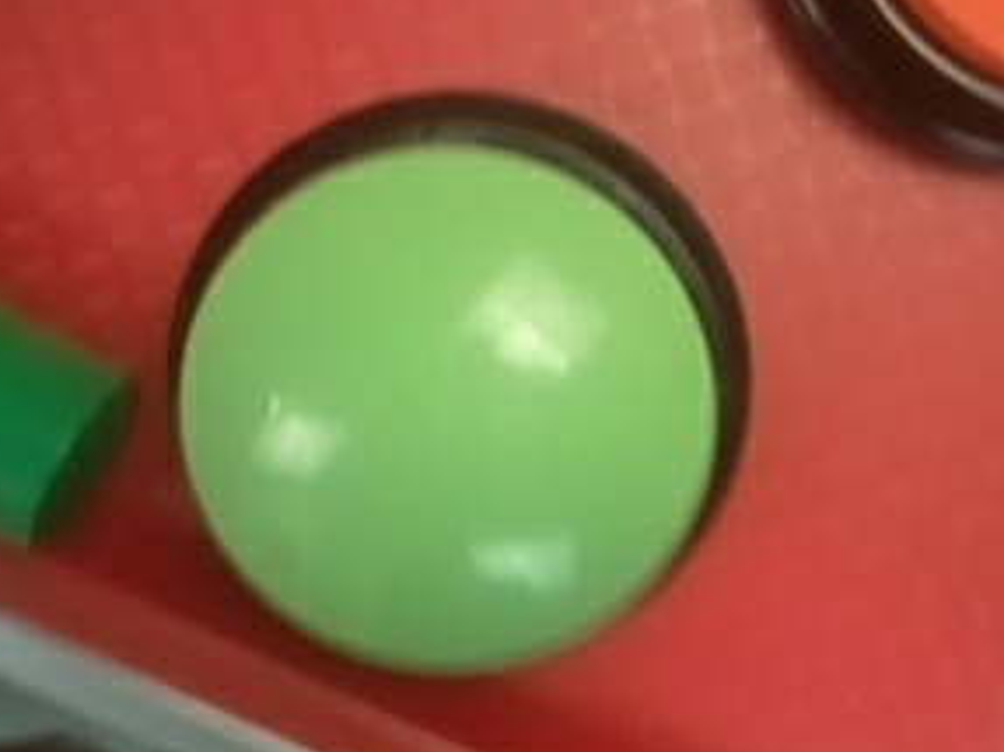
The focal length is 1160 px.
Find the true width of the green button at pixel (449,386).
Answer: 6.9 cm.
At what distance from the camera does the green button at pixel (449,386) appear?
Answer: 14.6 cm.
